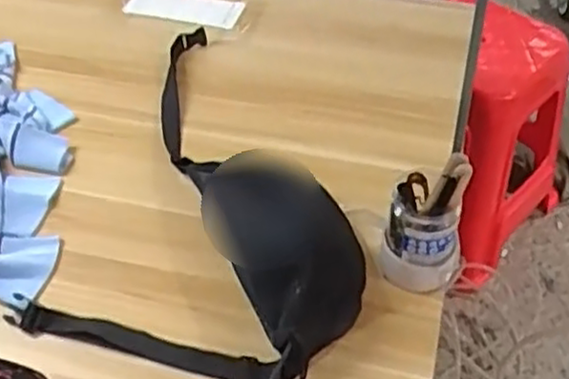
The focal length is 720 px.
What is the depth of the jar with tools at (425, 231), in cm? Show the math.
Edge pixels: (451, 154), (431, 292)
Physical size ≈ 14.8 cm
Size in the image = √((451 - 431)² + (292 - 154)²) = 139 px
Distance from the camera = focal length · physical size / size in the image = 720 · 14.8 / 139 = 76.7 cm
